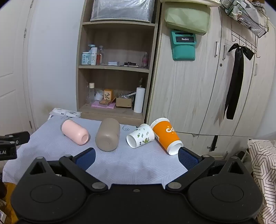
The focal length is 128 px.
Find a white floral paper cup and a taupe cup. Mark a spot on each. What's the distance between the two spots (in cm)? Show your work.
White floral paper cup: pixel (141, 136), depth ≈ 41.7 cm
Taupe cup: pixel (108, 135), depth ≈ 36.9 cm
Difference in the image plane ≈ 9.8 cm
Depth difference = 41.7 − 36.9 = 4.8 cm
Straight-line distance = √(difference in the image plane² + depth difference²) = √(9.8² + 4.8²) = 10.9 cm
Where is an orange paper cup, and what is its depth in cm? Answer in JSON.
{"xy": [166, 136], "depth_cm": 42.7}
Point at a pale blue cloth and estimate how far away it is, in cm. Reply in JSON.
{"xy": [131, 165], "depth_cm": 35.6}
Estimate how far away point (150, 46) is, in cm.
81.9
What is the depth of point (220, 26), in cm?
49.9
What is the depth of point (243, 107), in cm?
74.4
